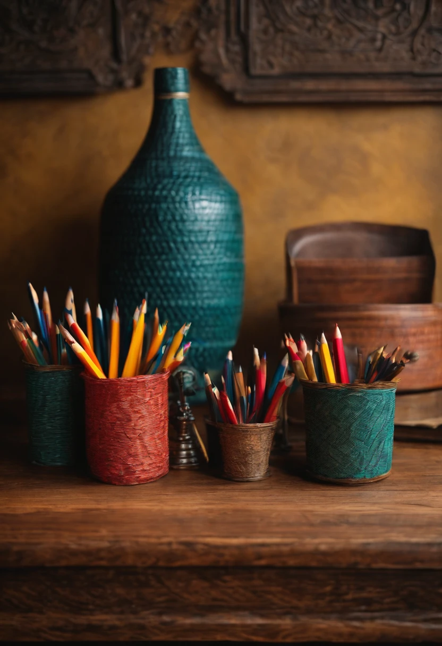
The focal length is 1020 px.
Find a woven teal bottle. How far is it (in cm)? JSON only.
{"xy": [175, 232], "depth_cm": 128.1}
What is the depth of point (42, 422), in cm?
112.5
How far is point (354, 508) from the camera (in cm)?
98.7
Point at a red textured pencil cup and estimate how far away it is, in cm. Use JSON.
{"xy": [128, 428], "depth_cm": 105.1}
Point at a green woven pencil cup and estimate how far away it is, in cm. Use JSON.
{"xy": [349, 431], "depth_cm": 104.8}
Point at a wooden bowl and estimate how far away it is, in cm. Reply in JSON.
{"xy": [359, 263], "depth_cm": 132.2}
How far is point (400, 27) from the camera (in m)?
1.46
